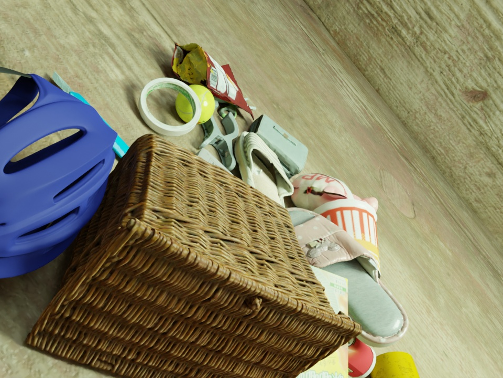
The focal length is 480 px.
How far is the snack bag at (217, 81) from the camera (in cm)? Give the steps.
Edge pixels: (171, 68), (251, 110)
Actual span ≈ 17.3 cm
Apparent span = √((251 − 171)² + (110 − 68)²) = 90 px
Depth = focal length × actual span / apparent span = 480 × 17.3 / 90 = 92.3 cm
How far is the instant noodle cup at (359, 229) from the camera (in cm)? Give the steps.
Edge pixels: (314, 210), (379, 272)
Actual span ≈ 15.8 cm
Apparent span = √((379 − 314)² + (272 − 210)²) = 90 px
Depth = focal length × actual span / apparent span = 480 × 15.8 / 90 = 84.3 cm
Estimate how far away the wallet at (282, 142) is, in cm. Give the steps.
Edge pixels: (258, 117), (302, 169)
Actual span ≈ 14.0 cm
Apparent span = √((302 − 258)² + (169 − 117)²) = 68 px
Depth = focal length × actual span / apparent span = 480 × 14.0 / 68 = 98.8 cm
